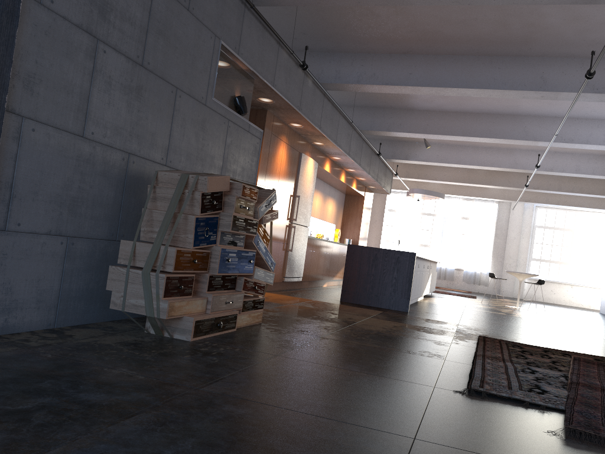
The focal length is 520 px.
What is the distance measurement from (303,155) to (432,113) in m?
3.23

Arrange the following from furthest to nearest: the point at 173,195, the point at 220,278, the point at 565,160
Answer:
the point at 565,160
the point at 220,278
the point at 173,195

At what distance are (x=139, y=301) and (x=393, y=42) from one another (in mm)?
5726

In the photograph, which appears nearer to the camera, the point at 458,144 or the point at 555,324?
the point at 555,324

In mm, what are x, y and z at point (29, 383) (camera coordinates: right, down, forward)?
(-1329, 654, 2354)

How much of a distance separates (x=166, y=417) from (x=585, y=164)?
12769 millimetres

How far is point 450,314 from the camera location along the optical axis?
9101 mm

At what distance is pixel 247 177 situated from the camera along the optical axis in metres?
6.17

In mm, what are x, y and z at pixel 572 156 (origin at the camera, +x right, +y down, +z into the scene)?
(6009, -1988, 12680)

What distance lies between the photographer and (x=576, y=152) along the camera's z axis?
12565 mm

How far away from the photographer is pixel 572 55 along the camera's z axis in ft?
24.0

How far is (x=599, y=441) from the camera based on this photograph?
2.66m

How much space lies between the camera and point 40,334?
3.34 m

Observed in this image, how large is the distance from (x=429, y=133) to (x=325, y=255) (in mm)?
3380

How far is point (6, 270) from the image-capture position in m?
3.18

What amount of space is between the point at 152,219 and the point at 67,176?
0.68 meters

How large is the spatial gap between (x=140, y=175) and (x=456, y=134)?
7766 mm

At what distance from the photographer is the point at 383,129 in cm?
1105

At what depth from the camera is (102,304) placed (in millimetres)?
4032

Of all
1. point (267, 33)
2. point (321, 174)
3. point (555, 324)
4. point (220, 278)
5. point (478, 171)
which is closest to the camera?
point (220, 278)

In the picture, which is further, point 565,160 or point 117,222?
point 565,160

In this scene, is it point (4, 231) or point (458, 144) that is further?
point (458, 144)

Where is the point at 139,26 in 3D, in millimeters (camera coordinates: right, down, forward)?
(-1436, -1634, 4042)
